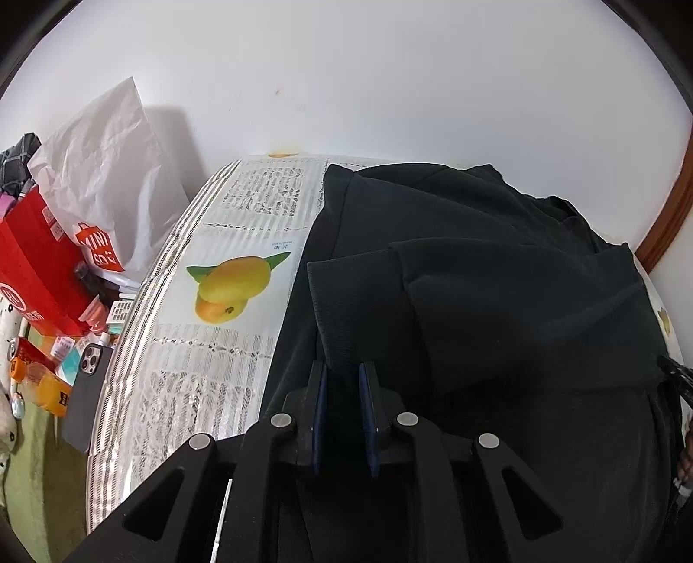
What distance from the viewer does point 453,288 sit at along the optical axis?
0.158 metres

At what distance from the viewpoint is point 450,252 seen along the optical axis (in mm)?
178

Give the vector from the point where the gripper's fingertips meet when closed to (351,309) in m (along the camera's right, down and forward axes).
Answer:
(0.004, -0.029, 0.008)

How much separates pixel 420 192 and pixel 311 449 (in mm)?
219

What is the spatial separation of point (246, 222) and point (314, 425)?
19.4cm

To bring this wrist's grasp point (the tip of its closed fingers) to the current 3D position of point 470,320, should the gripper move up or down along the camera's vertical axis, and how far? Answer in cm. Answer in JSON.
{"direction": "up", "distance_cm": 2.2}

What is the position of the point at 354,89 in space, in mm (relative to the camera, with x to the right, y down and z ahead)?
(11, -249, 244)

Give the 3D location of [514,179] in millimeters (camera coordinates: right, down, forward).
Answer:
(254, -178, 309)

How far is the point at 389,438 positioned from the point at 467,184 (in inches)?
10.57

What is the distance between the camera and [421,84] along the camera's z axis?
9.12 inches

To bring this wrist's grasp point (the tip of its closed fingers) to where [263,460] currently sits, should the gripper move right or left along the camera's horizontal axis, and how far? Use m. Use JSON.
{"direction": "left", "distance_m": 0.021}

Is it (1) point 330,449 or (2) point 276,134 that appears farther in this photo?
(2) point 276,134

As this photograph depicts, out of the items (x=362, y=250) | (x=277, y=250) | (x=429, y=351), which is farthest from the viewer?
(x=277, y=250)

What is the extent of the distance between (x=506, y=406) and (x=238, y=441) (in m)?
0.136

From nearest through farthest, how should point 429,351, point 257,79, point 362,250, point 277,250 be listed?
point 429,351 < point 362,250 < point 277,250 < point 257,79

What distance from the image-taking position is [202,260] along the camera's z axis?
18.9 cm

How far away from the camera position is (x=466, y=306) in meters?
0.150

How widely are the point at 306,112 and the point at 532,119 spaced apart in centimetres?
30.9

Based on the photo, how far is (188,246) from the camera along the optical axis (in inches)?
7.80

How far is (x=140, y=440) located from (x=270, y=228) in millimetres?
190

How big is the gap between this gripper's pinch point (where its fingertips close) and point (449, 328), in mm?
63

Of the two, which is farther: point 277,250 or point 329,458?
point 277,250

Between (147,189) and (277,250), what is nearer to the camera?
(277,250)

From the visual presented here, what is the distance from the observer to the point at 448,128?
271mm

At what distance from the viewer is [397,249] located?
0.557 feet

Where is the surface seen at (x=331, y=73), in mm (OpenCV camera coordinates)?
(-15, -263, 228)

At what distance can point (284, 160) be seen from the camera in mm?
290
